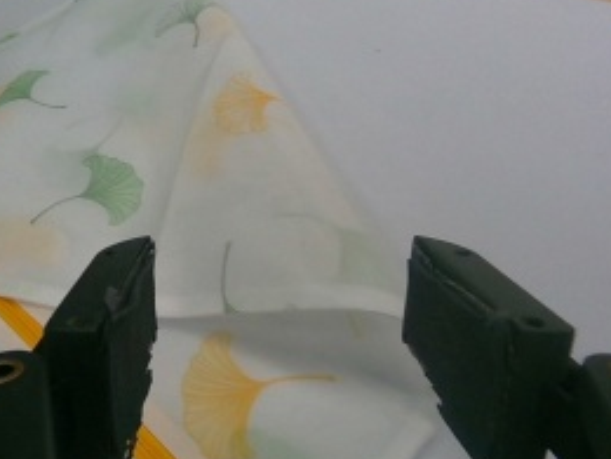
1. Pixel (560, 295) is how far from the camera?
9.2 inches
2. Measure the straight-line distance from pixel (217, 257) to pixel (262, 304).
1.3 inches
3. Roughly how far is pixel (325, 333) from pixel (363, 34) in the actual scene?
9.3 inches
4. From pixel (259, 205), how far is pixel (534, 74)?
8.3 inches
5. Say the depth of pixel (262, 304).
7.8 inches
6. Depth to pixel (325, 333), please.
8.6 inches
7. what depth is pixel (217, 257) at
8.6 inches
8. Checking: how far is pixel (534, 74) from my camera right now?
13.2 inches
